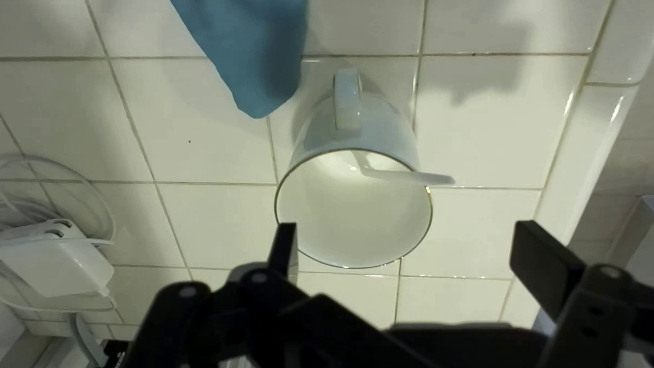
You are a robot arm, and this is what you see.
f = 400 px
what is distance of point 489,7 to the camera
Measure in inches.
10 inches
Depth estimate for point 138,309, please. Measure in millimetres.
481 millimetres
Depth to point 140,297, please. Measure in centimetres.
47 centimetres
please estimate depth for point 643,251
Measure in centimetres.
143 centimetres
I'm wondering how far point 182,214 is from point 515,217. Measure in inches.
12 inches
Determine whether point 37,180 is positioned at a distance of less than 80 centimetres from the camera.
yes
